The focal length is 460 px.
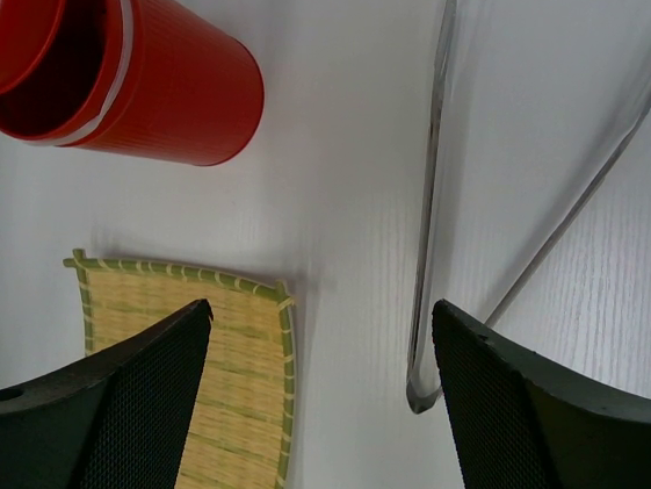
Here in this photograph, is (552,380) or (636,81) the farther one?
(636,81)

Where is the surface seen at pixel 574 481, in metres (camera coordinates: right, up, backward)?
(0.036, -0.034, -0.064)

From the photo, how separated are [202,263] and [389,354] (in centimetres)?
16.9

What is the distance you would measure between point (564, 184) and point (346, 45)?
0.176m

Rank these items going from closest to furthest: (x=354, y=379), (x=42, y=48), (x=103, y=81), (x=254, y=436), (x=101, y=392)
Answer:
(x=101, y=392), (x=42, y=48), (x=103, y=81), (x=354, y=379), (x=254, y=436)

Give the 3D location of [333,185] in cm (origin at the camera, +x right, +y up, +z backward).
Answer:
(0.6, 4.3, -33.5)

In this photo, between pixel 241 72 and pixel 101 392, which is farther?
pixel 241 72

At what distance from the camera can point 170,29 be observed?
244 millimetres

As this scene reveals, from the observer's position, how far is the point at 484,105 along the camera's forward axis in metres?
0.296

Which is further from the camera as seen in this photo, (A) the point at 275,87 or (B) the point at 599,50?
(A) the point at 275,87

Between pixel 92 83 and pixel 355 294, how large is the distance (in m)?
0.212

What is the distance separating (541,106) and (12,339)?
52.6 cm

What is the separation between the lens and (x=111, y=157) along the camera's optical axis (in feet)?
1.327

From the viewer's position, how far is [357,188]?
329 mm

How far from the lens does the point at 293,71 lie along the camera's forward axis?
34.0 cm

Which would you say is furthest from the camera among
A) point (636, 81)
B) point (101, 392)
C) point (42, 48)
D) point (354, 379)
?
point (354, 379)

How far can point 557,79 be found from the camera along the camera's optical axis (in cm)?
28.1

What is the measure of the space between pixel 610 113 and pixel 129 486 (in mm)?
308

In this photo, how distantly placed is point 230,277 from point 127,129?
0.470ft

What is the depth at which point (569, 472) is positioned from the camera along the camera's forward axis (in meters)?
0.066

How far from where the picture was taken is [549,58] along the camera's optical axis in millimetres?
282

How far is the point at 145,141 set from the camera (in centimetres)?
26.7

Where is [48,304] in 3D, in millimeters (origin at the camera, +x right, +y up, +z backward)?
(-271, -59, -443)
